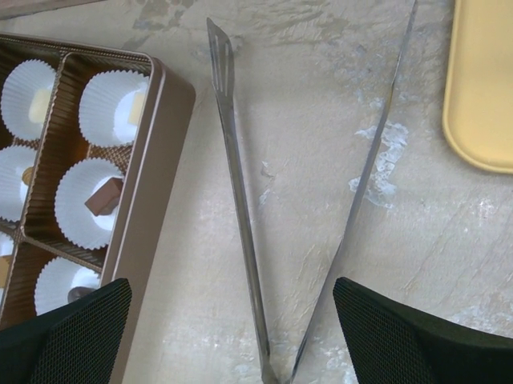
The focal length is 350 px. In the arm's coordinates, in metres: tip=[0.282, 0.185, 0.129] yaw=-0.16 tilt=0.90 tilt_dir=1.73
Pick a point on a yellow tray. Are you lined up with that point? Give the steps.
Yellow tray: at (506, 122)
Spot straight below the gripper: (291, 259)
Error right in the picture ≈ 0.140 m
Error up in the picture ≈ 0.088 m
Picture right, in the arm's axes = (cos(yaw), sin(yaw)) = (cos(-0.16), sin(-0.16)) = (0.987, -0.159)
Picture up, in the arm's axes = (-sin(yaw), cos(yaw)) = (0.159, 0.987)
Move = error right × picture right + error up × picture up = 0.140 × (0.987, -0.159) + 0.088 × (0.159, 0.987) = (0.152, 0.065) m
New position = tip + move = (0.282, 0.185) + (0.152, 0.065) = (0.434, 0.250) m
Distance to move = √(0.152² + 0.065²) = 0.165 m
Lined up (within 0.02 m)? 0.165 ≥ 0.02, so no
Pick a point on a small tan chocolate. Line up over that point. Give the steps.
Small tan chocolate: at (103, 202)
Spot straight below the gripper: (291, 259)
Error right in the picture ≈ -0.153 m
Error up in the picture ≈ 0.047 m
Picture right, in the arm's axes = (cos(yaw), sin(yaw)) = (cos(-0.16), sin(-0.16)) = (0.987, -0.159)
Picture up, in the arm's axes = (-sin(yaw), cos(yaw)) = (0.159, 0.987)
Move = error right × picture right + error up × picture up = -0.153 × (0.987, -0.159) + 0.047 × (0.159, 0.987) = (-0.144, 0.071) m
New position = tip + move = (0.282, 0.185) + (-0.144, 0.071) = (0.138, 0.256) m
Distance to move = √((-0.144)² + 0.071²) = 0.161 m
Lined up to begin with (within 0.02 m)? 0.161 ≥ 0.02, so no
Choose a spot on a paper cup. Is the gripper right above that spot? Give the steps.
Paper cup: at (30, 82)
Spot straight below the gripper: (291, 259)
Error right in the picture ≈ -0.234 m
Error up in the picture ≈ 0.162 m
Picture right, in the arm's axes = (cos(yaw), sin(yaw)) = (cos(-0.16), sin(-0.16)) = (0.987, -0.159)
Picture up, in the arm's axes = (-sin(yaw), cos(yaw)) = (0.159, 0.987)
Move = error right × picture right + error up × picture up = -0.234 × (0.987, -0.159) + 0.162 × (0.159, 0.987) = (-0.205, 0.197) m
New position = tip + move = (0.282, 0.185) + (-0.205, 0.197) = (0.077, 0.382) m
Distance to move = √((-0.205)² + 0.197²) = 0.284 m
Lined up (within 0.02 m)? 0.284 ≥ 0.02, so no
